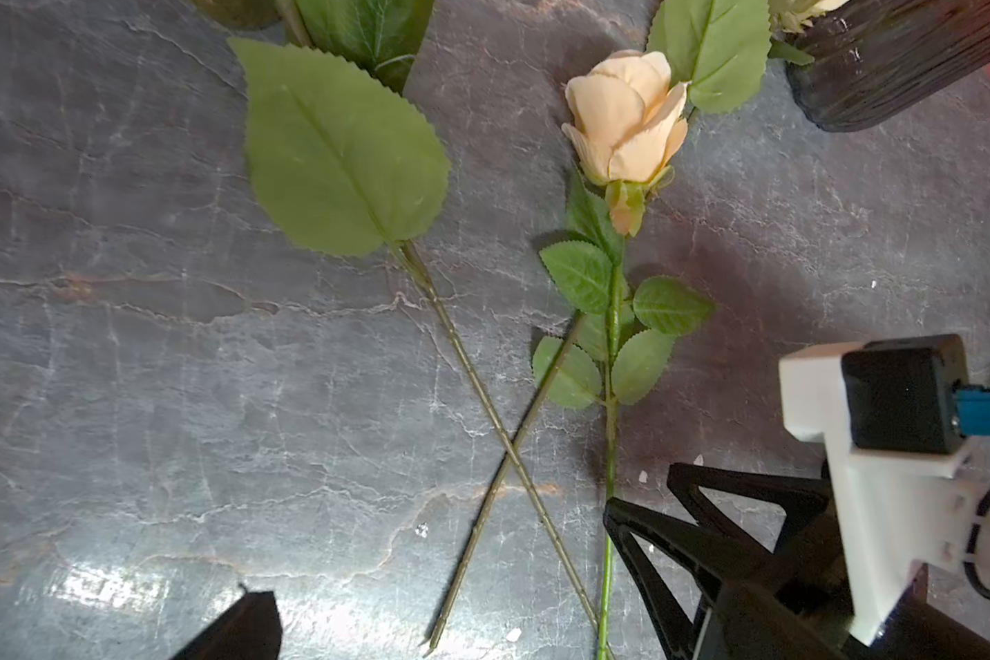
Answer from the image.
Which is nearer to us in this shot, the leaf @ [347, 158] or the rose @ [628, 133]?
The leaf.
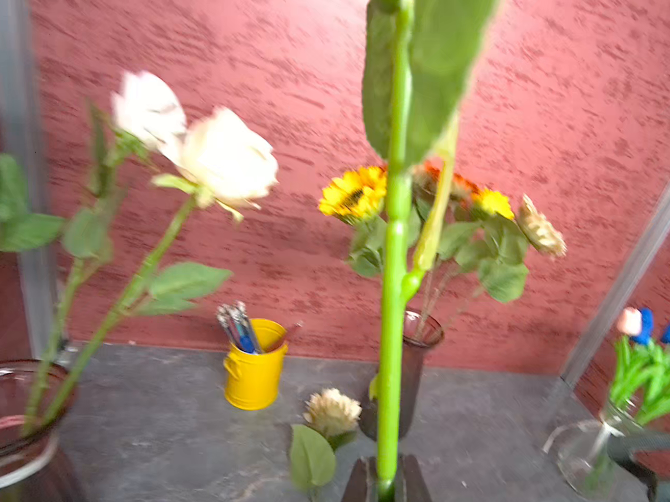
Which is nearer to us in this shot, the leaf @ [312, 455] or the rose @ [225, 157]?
The rose.
